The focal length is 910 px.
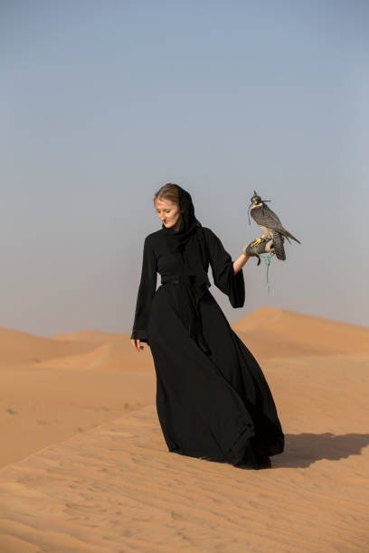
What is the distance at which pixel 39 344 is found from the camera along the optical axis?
1147 inches

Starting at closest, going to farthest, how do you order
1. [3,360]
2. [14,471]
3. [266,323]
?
1. [14,471]
2. [3,360]
3. [266,323]

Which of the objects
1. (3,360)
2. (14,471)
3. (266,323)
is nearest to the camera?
(14,471)

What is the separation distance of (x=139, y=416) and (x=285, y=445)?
215 cm

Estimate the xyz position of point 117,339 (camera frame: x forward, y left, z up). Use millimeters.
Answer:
(28156, 2089, -1949)

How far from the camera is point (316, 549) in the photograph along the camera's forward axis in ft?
19.5

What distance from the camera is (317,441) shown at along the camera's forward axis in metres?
10.3

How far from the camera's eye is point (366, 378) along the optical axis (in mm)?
17016

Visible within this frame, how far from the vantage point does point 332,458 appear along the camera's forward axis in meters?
9.14

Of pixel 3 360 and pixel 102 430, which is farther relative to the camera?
pixel 3 360

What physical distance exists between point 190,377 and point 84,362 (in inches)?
678

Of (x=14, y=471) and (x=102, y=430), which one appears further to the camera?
(x=102, y=430)

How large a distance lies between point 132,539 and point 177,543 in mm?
294

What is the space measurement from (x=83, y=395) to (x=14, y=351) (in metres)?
13.4

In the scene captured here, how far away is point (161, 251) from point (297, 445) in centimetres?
308

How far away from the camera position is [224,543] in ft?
19.3

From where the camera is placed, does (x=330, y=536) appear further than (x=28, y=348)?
No

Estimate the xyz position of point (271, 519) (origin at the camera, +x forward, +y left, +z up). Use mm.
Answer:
(6594, -634, -1763)

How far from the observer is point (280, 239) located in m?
7.31

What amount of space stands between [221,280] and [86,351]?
20.6 meters

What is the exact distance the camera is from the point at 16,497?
6863 millimetres

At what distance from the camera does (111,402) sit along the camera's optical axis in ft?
47.8

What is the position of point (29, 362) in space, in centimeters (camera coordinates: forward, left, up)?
(2675, 457, -254)
